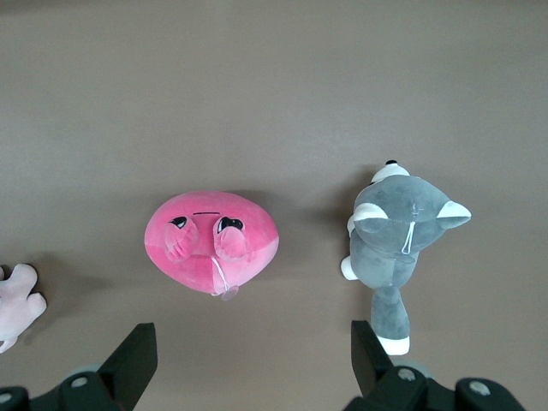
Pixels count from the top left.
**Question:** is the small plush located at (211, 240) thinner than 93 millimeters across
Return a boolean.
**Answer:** false

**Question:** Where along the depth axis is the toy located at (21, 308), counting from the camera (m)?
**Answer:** 0.534 meters

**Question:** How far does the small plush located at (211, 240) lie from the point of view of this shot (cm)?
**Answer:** 39.9 centimeters

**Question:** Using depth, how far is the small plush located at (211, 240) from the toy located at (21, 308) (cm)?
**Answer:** 38.3 centimeters

